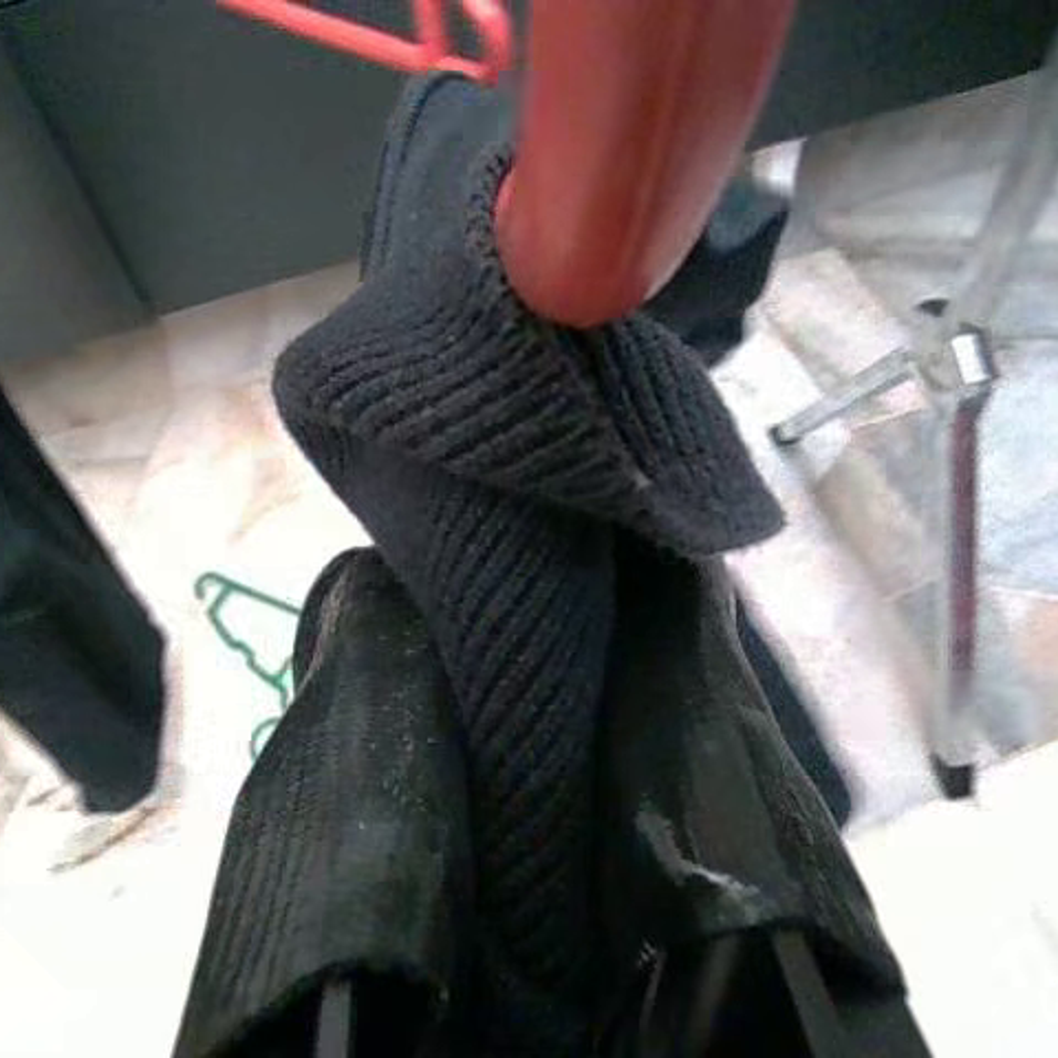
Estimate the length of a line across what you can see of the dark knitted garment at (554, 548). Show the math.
Real size ≈ 2.7 cm
Opposite edges: (413, 595), (759, 481)
Size in pixels = √((759 - 413)² + (595 - 481)²) = 364 px
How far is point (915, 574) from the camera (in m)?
0.81
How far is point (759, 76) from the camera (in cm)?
6.1
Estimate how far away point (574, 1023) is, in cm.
6.2
